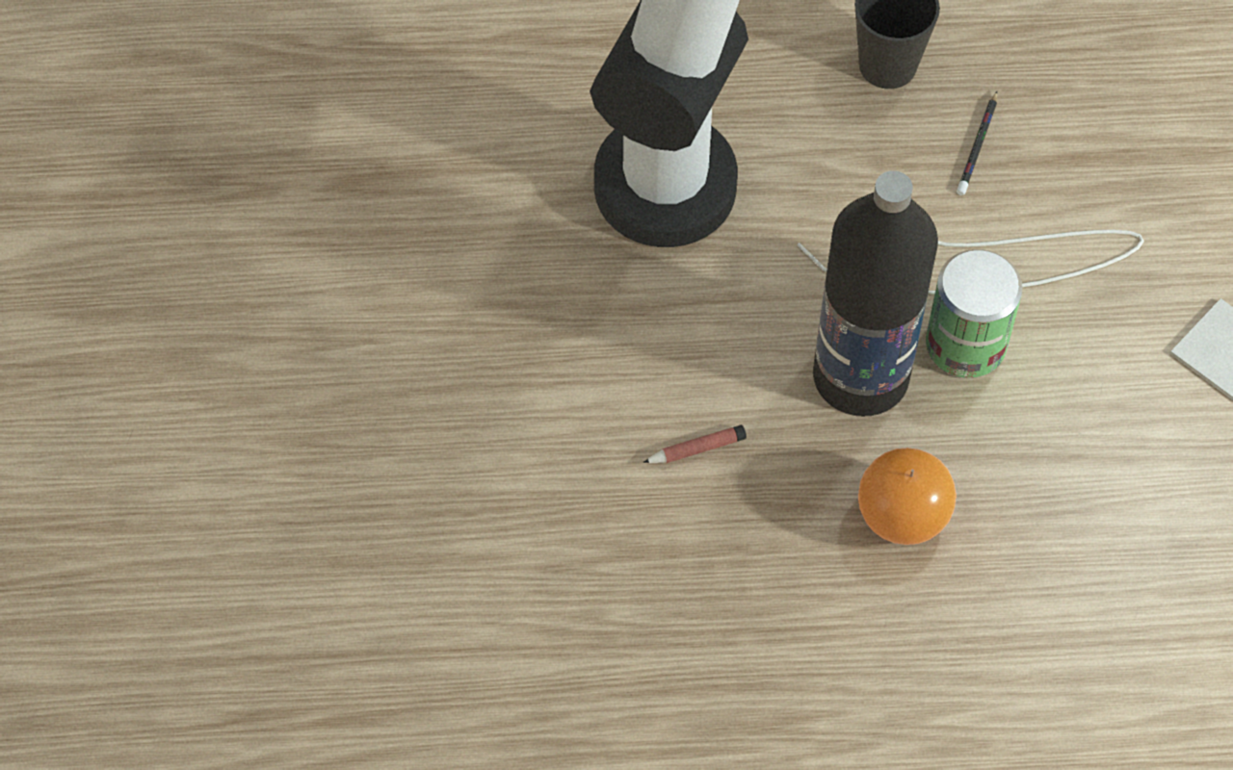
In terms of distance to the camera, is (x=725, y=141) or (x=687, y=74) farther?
(x=725, y=141)

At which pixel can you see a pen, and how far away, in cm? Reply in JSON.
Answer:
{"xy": [977, 145], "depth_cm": 250.8}

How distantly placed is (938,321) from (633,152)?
0.32 metres

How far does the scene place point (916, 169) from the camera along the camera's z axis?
2.50m

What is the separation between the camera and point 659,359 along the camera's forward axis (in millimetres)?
2405

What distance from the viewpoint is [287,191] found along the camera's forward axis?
2.49 m

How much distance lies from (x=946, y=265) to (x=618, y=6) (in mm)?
474

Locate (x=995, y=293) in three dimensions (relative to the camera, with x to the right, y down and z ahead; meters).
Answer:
(0.330, -0.080, 2.312)

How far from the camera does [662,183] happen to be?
7.920ft

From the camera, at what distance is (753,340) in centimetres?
241.5

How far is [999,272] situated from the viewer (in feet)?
7.62

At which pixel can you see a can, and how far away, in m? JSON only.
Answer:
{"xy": [973, 313], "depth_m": 2.302}

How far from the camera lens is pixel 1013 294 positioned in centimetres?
231.2

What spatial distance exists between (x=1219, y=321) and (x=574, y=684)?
683mm

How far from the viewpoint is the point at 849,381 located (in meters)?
2.33

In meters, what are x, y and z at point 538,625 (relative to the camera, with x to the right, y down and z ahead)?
(-0.067, 0.206, 2.280)

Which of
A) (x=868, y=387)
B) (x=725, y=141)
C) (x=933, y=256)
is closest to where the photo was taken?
(x=933, y=256)

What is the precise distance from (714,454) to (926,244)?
306mm

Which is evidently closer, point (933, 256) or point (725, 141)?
point (933, 256)
